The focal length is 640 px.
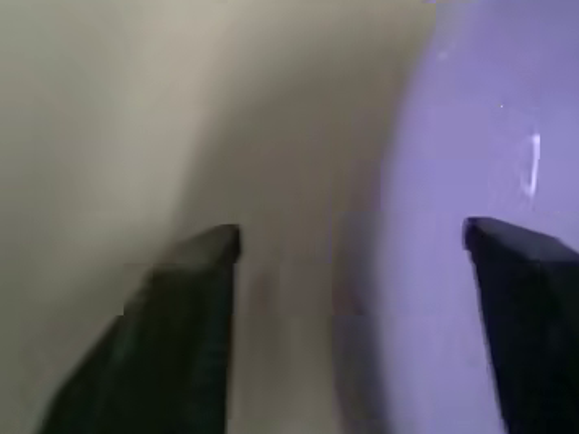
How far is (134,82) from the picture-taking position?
0.117 m

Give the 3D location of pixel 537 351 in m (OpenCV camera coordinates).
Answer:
(0.029, 0.016, 0.075)

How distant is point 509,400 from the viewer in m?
0.082

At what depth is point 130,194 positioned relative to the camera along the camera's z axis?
0.113 m

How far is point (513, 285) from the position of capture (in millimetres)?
82

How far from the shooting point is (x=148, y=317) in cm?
7.4

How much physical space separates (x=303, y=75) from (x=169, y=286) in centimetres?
6.5

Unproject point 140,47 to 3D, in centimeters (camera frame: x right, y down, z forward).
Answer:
(-2.7, -3.1, 11.9)

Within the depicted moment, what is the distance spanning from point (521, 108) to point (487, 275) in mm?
54

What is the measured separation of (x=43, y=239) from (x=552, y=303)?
0.257 ft

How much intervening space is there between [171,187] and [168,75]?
2.1 centimetres

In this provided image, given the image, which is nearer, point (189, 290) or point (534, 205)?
point (189, 290)

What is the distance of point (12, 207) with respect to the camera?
0.106 m

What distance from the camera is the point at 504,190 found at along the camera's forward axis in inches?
5.23

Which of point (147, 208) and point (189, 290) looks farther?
point (147, 208)

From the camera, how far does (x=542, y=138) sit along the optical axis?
13.6cm

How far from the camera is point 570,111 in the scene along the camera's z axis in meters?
0.136

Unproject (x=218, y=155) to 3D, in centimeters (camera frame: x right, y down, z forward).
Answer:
(-1.3, -1.2, 11.9)

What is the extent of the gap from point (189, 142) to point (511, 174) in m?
0.067

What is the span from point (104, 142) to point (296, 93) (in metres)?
0.038
